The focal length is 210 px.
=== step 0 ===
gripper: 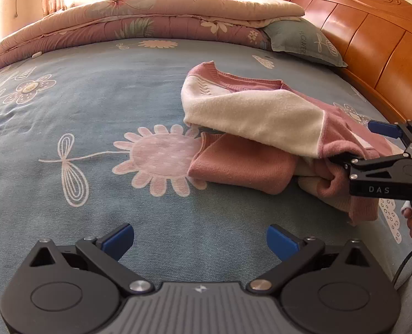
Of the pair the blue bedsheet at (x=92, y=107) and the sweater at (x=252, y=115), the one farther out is the blue bedsheet.
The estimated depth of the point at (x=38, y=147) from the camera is 24 cm.
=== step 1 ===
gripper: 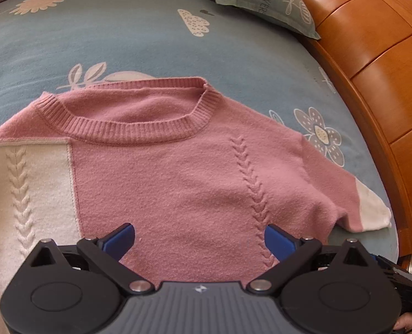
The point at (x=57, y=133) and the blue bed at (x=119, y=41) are 19 cm apart.
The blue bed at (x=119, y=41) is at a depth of 26 cm.
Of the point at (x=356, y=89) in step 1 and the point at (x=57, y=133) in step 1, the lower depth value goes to the point at (x=57, y=133) in step 1.
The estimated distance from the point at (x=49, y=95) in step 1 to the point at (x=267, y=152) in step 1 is 27 cm.
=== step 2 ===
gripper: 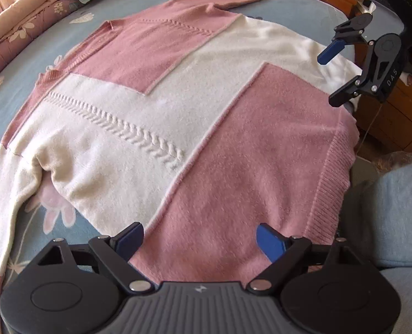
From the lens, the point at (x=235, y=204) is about 17 cm away.
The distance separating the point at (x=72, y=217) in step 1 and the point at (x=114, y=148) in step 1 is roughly 8 cm.
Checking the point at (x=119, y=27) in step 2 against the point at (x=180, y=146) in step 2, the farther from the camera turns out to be the point at (x=119, y=27) in step 2.
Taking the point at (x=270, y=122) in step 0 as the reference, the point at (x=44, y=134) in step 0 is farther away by 4 cm.
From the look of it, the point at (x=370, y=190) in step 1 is 38 cm from the camera.
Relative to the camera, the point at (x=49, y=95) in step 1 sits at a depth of 16 cm.
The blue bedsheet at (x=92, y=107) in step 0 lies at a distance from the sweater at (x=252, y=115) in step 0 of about 28 cm.
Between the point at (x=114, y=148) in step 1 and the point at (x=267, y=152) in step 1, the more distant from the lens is the point at (x=267, y=152) in step 1.
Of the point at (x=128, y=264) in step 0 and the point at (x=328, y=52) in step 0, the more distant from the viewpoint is the point at (x=328, y=52) in step 0.
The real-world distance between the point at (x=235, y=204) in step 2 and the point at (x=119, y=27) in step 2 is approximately 43 cm.
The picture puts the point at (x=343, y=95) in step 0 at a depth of 62 cm.
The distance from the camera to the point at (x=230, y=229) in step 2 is 17 cm.
